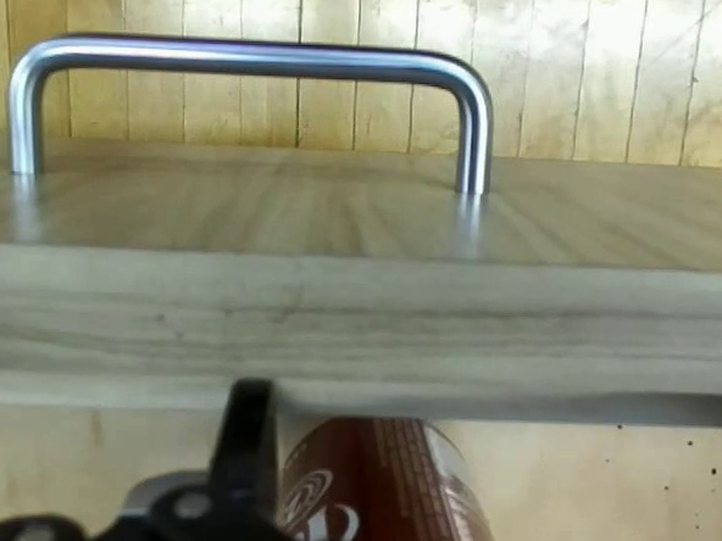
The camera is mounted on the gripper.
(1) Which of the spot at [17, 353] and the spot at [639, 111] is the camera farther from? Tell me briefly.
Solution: Farther: the spot at [639, 111]
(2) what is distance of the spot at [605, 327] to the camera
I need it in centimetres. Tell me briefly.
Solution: Its depth is about 14.4 cm.
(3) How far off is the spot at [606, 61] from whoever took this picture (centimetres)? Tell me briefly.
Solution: Somewhere near 96.7 cm.
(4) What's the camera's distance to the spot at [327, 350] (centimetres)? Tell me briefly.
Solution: Somewhere near 14.4 cm.
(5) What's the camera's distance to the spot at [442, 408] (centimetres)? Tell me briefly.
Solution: 14.7 cm or so.
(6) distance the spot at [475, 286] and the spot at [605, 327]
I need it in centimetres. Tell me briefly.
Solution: ~2.2 cm
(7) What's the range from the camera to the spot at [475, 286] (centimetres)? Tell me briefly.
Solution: Roughly 14.3 cm.
